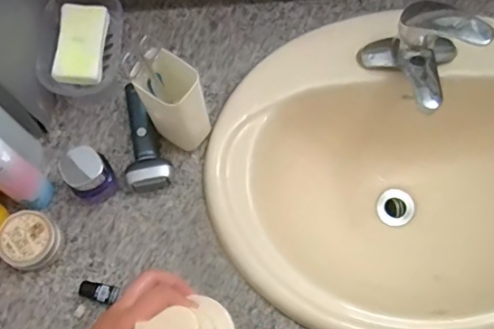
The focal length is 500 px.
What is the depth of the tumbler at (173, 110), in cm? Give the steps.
Endpoints: (146, 52), (196, 148)
Actual span ≈ 13.0 cm
Apparent span = sqrt((196 - 146)^2 + (148 - 52)^2) = 108 px
Distance from the camera = focal length * actual span / apparent span = 500 * 13.0 / 108 = 60.2 cm
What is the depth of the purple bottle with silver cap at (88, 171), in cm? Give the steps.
Endpoints: (71, 148), (105, 200)
Actual span ≈ 7.5 cm
Apparent span = sqrt((105 - 71)^2 + (200 - 148)^2) = 62 px
Distance from the camera = focal length * actual span / apparent span = 500 * 7.5 / 62 = 60.5 cm
